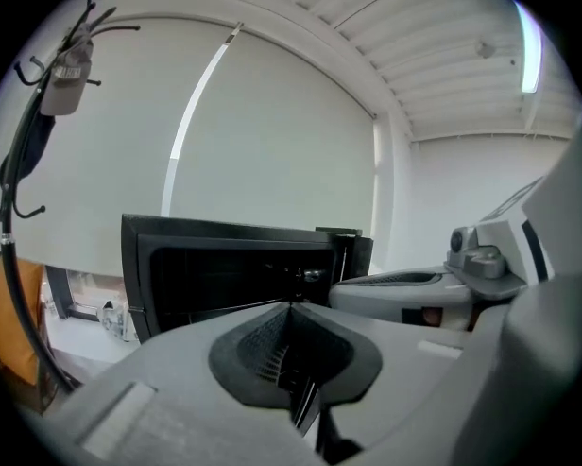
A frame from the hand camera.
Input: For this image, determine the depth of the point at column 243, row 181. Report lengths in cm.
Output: 70.5 cm
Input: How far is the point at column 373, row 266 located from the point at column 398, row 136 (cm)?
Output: 172.4 cm
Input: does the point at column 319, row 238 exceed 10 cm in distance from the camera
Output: yep
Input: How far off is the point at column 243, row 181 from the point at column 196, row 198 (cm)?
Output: 25.0 cm
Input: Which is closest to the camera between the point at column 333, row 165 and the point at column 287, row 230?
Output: the point at column 287, row 230
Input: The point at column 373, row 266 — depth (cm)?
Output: 146.8 cm
